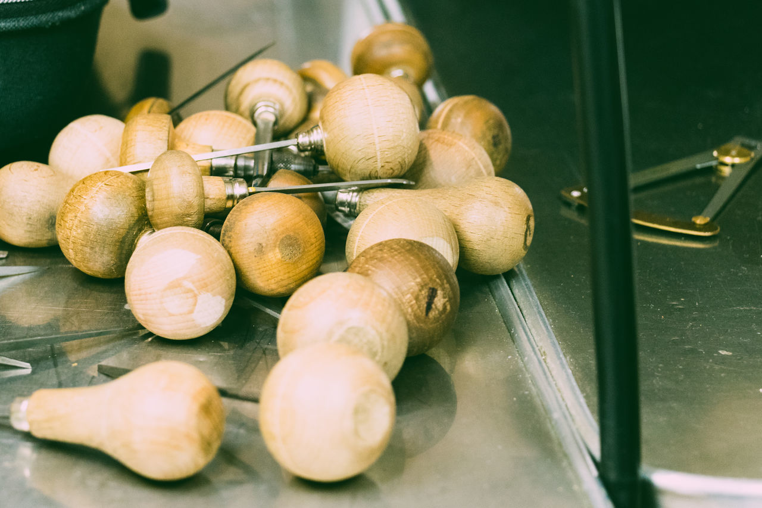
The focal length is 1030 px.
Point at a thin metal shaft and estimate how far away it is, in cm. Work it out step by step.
Position in the image: (221, 78)
Opposite edges: (168, 114), (274, 41)
Apparent size = √((274 − 168)² + (114 − 41)²) = 129 px
True size ≈ 6.2 cm
Depth = focal length × true size ÷ apparent size = 1030 × 6.2 ÷ 129 = 49.5 cm
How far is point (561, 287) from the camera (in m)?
0.374
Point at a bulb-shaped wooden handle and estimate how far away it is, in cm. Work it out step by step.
Position in the image: (136, 418)
Opposite edges: (18, 410), (223, 424)
Apparent size = √((223 − 18)² + (424 − 410)²) = 205 px
True size ≈ 5.7 cm
Depth = focal length × true size ÷ apparent size = 1030 × 5.7 ÷ 205 = 28.6 cm
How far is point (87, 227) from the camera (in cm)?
35.1
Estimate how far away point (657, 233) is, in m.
0.409
